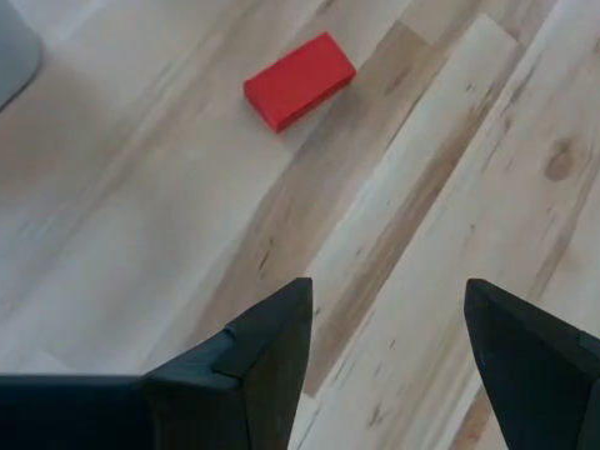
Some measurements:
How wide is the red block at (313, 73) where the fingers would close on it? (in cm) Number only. 3
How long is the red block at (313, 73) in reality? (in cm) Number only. 6
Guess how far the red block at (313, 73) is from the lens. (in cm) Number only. 24
